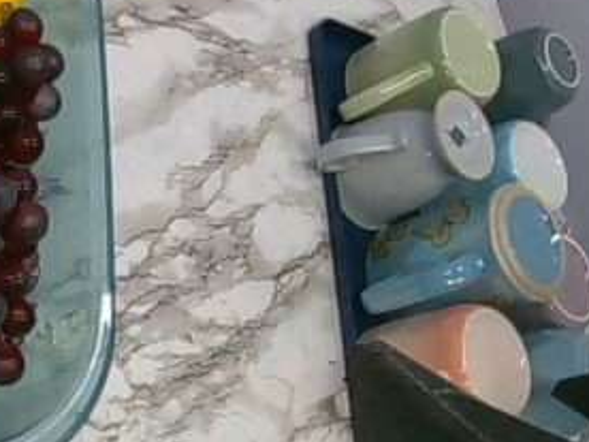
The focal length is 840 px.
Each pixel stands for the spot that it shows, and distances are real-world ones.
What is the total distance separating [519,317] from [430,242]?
0.343 ft

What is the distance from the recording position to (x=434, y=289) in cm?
57.0

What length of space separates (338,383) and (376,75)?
0.789ft

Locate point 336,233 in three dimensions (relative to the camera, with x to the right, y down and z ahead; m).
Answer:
(0.029, 0.010, 0.640)

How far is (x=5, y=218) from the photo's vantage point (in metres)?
0.363

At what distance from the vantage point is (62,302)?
402 mm

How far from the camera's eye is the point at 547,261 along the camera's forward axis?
60.8 cm

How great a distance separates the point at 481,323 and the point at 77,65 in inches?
12.39

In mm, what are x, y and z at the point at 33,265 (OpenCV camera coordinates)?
(-131, 22, 404)

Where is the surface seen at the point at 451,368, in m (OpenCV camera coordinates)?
(0.097, 0.094, 0.553)

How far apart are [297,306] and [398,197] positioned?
112 mm

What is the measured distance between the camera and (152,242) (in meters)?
0.525

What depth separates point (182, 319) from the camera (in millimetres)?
524

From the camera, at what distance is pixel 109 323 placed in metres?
0.389

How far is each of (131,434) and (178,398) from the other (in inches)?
1.63

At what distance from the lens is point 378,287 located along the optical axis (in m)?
0.598

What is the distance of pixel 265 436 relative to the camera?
54.3cm

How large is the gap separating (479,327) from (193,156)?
0.721 feet
